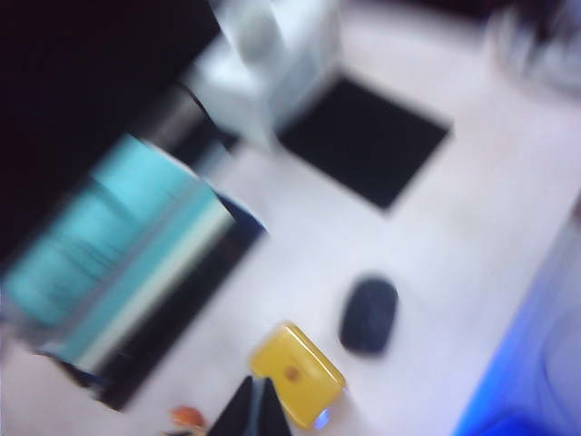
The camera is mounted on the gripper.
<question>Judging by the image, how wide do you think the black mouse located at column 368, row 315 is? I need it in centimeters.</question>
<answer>Close to 6.2 cm.</answer>
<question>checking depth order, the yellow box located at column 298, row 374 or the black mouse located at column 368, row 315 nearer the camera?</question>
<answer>The nearer one is the yellow box.</answer>
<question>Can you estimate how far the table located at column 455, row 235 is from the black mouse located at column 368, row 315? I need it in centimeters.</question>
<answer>About 16.1 cm, straight-line.</answer>
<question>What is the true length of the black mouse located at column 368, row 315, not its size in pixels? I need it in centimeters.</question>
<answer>My estimate is 9.9 cm.</answer>
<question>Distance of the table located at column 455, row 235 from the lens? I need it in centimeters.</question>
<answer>Its depth is about 54.5 cm.</answer>
